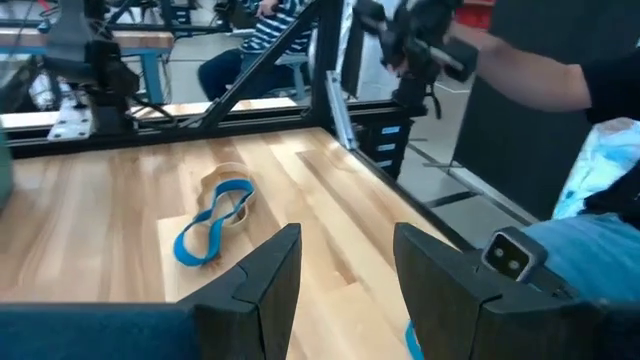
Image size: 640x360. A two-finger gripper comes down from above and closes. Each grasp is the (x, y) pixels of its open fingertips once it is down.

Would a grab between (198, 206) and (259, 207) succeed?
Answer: Yes

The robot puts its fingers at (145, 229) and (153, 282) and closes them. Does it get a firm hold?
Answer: No

